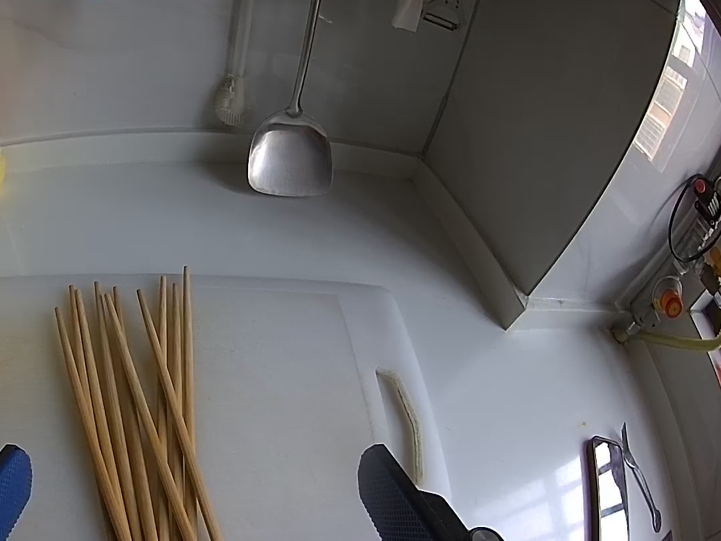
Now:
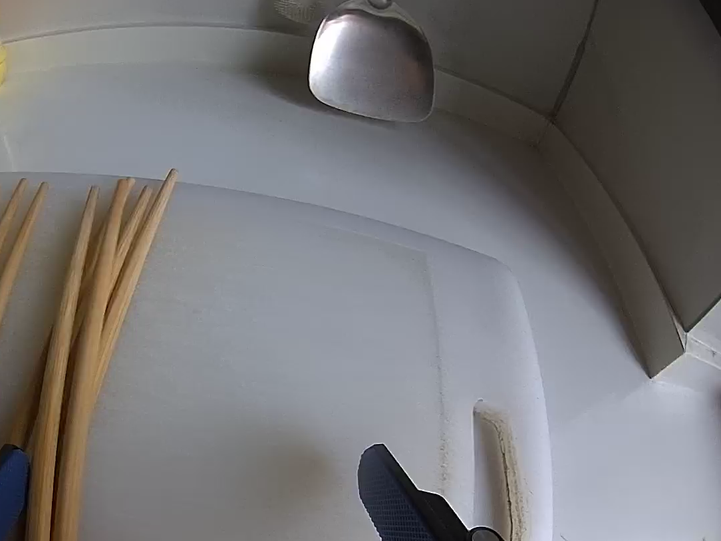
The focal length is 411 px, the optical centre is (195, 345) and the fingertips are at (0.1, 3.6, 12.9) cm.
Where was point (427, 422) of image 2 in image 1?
[353, 385]
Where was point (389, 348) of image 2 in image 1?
[326, 352]
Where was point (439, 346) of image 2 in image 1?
[352, 345]
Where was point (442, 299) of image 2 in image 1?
[351, 319]
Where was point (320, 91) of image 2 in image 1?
[255, 183]
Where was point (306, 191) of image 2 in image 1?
[260, 265]
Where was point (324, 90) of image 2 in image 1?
[258, 182]
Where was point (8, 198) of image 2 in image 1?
[93, 297]
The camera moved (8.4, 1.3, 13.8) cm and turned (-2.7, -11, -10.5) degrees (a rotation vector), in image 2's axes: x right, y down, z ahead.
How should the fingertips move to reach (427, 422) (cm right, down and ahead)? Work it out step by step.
Match in image 1: (353, 385)
Lens distortion: too large to triangulate
Depth ~ 12.9 cm
Right of the camera ~ 8.3 cm
Down from the camera ~ 2.8 cm
Offset = (right, down, depth) - fingertips = (8.3, 2.8, 12.9) - (0.1, 3.6, 12.9) = (8.2, -0.8, 0.0) cm
Is that point where the fingertips would close? no
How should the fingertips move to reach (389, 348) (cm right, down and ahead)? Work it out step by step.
Match in image 1: (326, 352)
Lens distortion: too large to triangulate
Depth ~ 14.4 cm
Right of the camera ~ 7.4 cm
Down from the camera ~ 0.1 cm
Offset = (right, down, depth) - fingertips = (7.4, 0.1, 14.4) - (0.1, 3.6, 12.9) = (7.3, -3.5, 1.5) cm
Is that point where the fingertips would close? no
